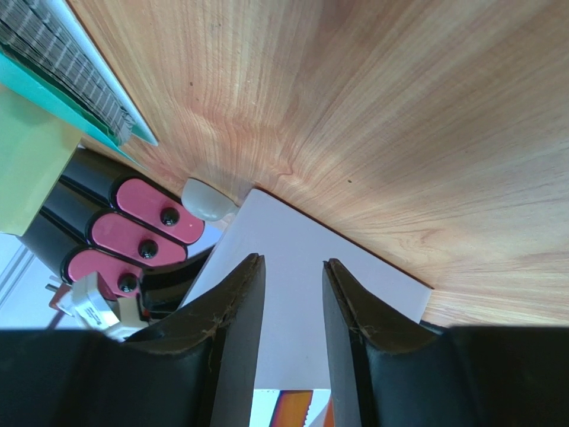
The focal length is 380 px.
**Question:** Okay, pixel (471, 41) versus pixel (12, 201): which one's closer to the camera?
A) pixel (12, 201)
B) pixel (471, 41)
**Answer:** B

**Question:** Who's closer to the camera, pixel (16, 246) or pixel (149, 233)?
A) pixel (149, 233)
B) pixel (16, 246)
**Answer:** A

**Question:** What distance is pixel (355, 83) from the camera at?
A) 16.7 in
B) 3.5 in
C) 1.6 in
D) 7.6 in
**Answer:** B

